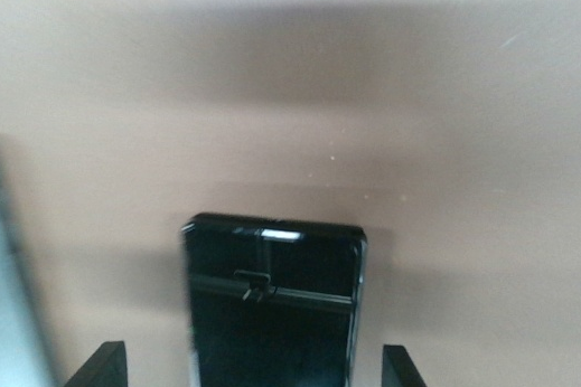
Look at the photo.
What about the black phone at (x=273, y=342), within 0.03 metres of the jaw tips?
yes
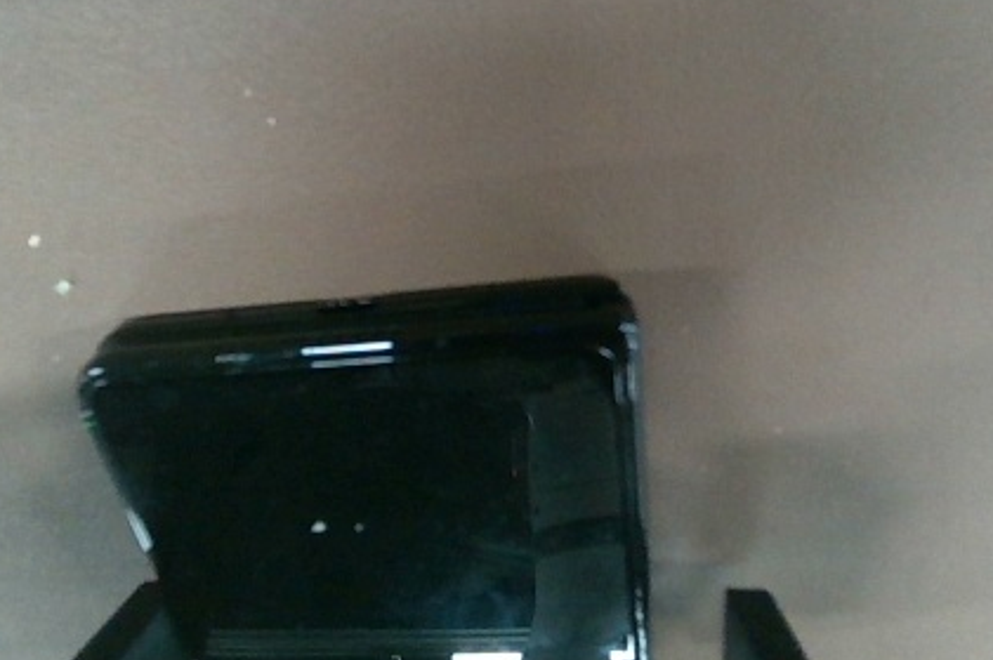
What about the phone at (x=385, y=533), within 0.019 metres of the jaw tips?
no
